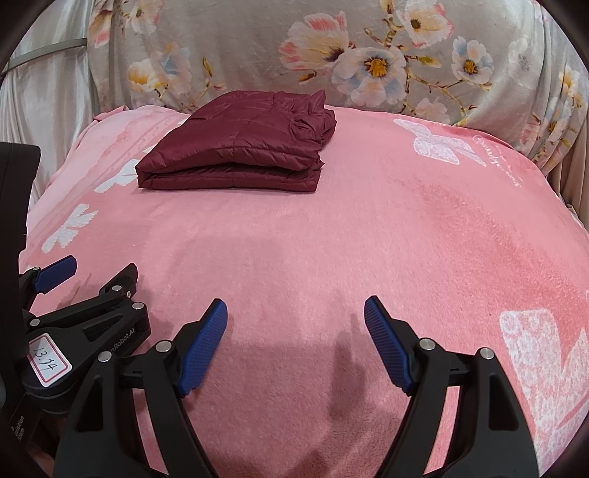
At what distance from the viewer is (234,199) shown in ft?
0.810

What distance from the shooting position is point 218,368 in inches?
4.64

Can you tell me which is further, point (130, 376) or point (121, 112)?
point (121, 112)

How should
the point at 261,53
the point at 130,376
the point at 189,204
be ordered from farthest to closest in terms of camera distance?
the point at 261,53
the point at 189,204
the point at 130,376

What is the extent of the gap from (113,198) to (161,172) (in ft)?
0.351

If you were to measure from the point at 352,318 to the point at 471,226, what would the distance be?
0.648 feet

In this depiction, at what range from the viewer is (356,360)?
0.124m

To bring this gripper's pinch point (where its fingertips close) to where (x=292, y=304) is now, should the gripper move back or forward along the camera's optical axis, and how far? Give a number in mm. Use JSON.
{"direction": "forward", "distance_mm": 27}

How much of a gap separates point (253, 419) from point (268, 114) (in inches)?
13.79

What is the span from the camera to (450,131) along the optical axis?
50.2 centimetres

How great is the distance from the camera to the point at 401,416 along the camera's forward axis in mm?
90

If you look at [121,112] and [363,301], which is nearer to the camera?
[363,301]

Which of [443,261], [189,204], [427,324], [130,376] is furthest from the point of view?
[189,204]

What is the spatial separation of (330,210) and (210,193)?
5.66 inches

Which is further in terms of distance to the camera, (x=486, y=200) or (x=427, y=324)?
(x=486, y=200)

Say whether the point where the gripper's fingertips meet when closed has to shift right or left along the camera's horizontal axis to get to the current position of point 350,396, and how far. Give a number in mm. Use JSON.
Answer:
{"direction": "right", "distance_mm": 31}

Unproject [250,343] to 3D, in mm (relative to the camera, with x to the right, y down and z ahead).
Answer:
(-29, 68, 133)

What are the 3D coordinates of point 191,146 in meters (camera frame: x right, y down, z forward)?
(-0.129, -0.116, 0.247)

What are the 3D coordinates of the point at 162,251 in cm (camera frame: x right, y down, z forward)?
(-12.6, 1.3, 19.0)

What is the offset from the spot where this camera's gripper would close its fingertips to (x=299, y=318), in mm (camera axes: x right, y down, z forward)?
(2, 18, 19)

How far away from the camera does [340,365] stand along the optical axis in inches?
4.82

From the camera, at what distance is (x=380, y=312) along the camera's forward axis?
0.099 metres

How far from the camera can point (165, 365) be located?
62 mm

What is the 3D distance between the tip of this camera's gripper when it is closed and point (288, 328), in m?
0.028

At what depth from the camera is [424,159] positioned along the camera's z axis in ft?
1.135

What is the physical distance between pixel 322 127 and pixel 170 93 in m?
0.587

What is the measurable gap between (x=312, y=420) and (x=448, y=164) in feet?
1.454
